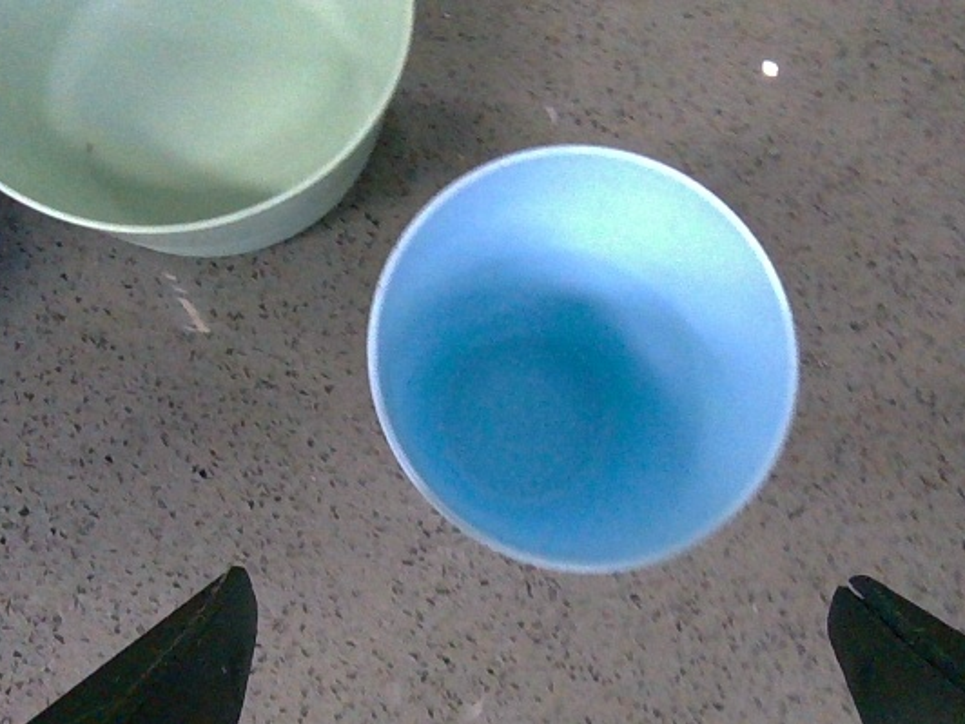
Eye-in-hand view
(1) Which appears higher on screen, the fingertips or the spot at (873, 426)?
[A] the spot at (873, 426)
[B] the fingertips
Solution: [A]
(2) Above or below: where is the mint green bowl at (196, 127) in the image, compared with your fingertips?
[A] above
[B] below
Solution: [A]
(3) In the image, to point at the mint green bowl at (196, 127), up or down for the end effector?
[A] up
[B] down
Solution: [A]
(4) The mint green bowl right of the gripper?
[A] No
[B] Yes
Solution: [A]
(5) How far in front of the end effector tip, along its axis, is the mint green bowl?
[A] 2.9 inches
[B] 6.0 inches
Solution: [B]
